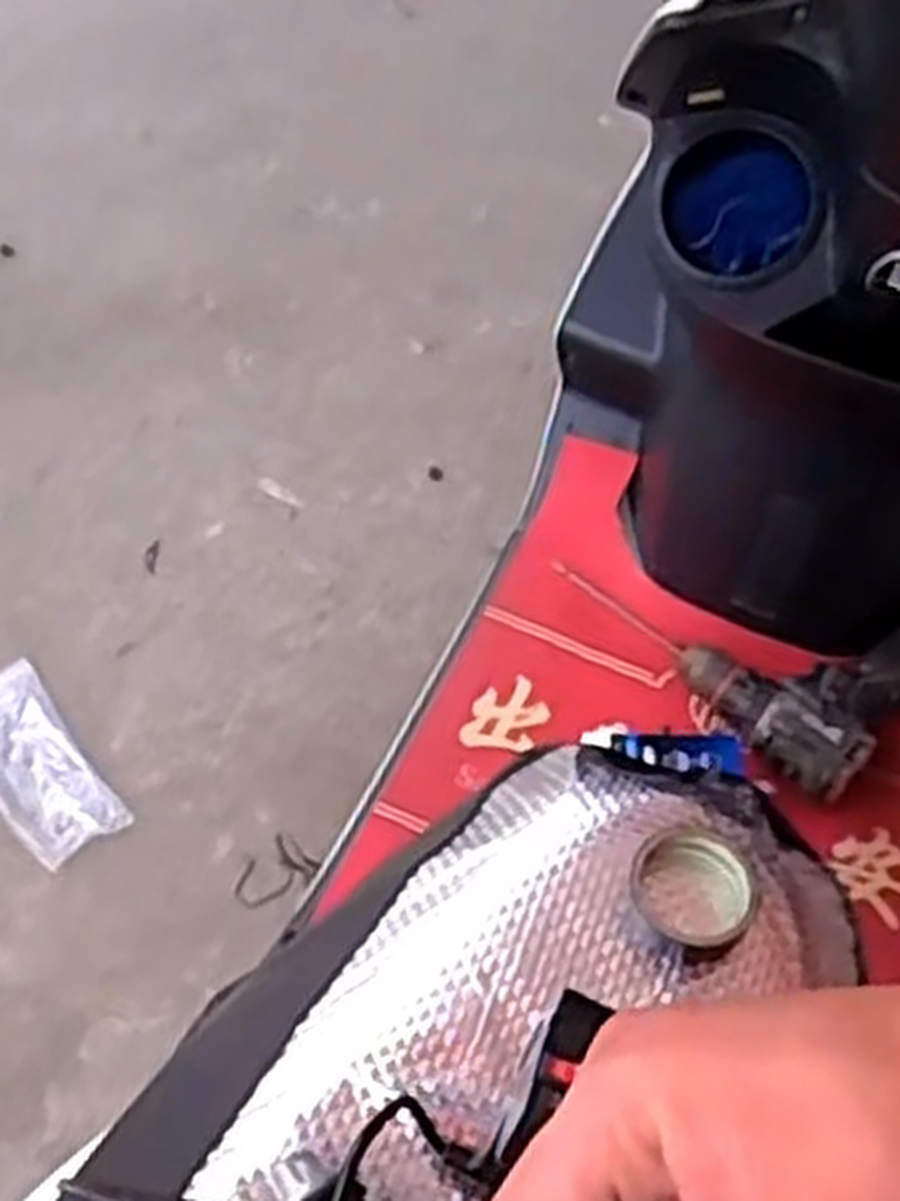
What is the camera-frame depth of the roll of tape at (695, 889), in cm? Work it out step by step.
Edges: (630, 893), (759, 893)
Physical size across the line of sight ~ 5.0 cm
Apparent size = 759 - 630 = 129 px
Focal length ~ 1400 px
Distance from the camera = focal length * physical size / apparent size = 1400 * 5.0 / 129 = 54.3 cm
